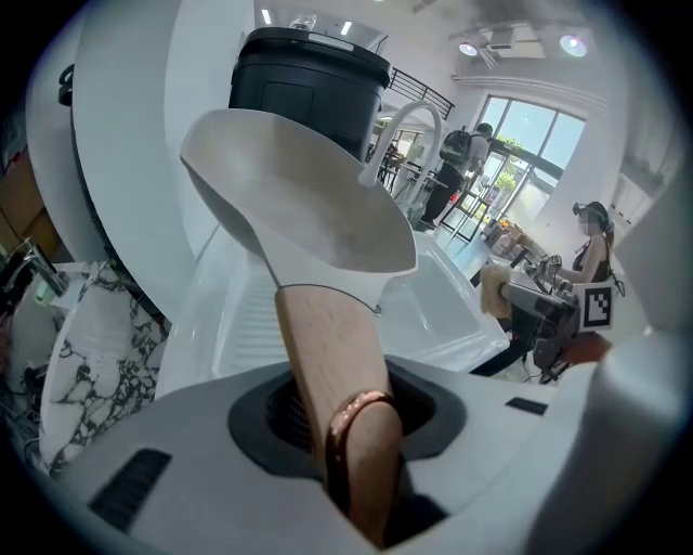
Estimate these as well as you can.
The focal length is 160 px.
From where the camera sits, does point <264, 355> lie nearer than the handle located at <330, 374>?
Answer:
No.
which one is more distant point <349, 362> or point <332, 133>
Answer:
point <332, 133>
